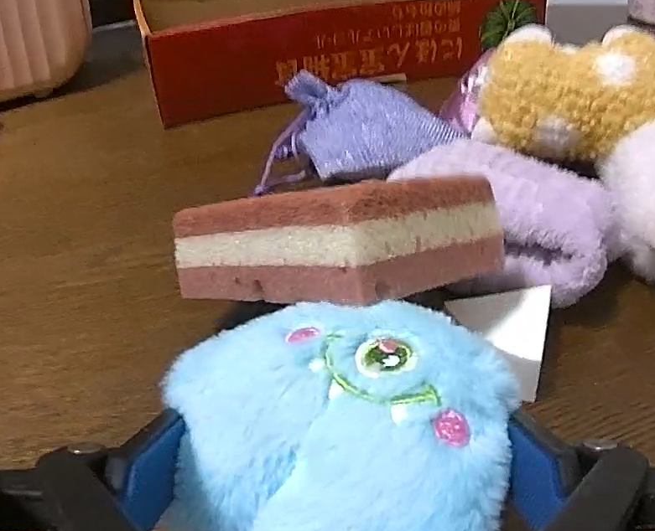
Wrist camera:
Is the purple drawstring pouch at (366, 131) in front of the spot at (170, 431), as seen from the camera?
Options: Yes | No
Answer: No
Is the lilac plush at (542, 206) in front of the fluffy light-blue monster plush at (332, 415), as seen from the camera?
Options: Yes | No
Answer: No
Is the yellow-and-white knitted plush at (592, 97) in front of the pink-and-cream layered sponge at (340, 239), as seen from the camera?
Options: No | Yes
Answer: No
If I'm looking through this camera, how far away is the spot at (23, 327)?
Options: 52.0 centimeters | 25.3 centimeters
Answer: 25.3 centimeters
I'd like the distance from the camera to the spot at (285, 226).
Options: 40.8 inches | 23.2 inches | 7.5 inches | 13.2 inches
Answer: 7.5 inches
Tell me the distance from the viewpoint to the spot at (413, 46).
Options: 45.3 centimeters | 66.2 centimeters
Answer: 45.3 centimeters
